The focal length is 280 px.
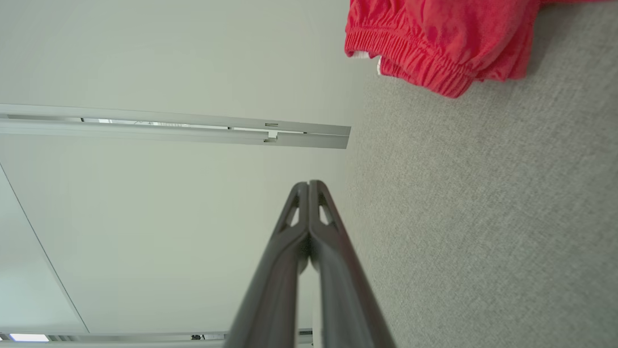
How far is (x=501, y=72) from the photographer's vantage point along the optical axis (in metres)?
0.139

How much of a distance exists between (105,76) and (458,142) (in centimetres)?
79.1

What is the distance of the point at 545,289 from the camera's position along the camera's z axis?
13.8 cm

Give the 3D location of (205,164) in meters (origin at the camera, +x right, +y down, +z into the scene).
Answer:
(-0.311, -0.027, 0.827)

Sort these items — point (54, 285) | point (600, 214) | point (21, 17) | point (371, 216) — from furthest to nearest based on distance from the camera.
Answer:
point (54, 285) → point (21, 17) → point (371, 216) → point (600, 214)

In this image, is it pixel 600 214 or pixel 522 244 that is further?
pixel 522 244

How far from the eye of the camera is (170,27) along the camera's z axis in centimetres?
61.6

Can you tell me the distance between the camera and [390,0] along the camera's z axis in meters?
0.189

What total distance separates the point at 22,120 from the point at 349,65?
86.1 cm

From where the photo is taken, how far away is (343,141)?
82.4 centimetres

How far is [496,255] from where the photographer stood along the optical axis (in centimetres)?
16.4

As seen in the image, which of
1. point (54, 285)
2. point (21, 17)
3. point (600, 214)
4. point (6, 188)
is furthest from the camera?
point (54, 285)

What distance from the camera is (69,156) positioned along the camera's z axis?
2.520 ft

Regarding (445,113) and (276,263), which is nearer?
(276,263)

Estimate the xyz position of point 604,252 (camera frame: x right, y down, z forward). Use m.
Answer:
(0.121, 0.032, 0.115)

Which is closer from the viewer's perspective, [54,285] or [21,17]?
[21,17]

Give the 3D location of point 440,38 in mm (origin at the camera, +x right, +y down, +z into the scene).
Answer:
(64, -66, 136)

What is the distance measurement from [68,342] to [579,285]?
1.835 meters

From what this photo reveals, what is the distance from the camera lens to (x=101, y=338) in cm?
129.4

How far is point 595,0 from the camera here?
0.114 meters

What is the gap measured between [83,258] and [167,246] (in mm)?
330

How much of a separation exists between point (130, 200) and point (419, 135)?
921 mm

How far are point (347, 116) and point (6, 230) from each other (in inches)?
47.18
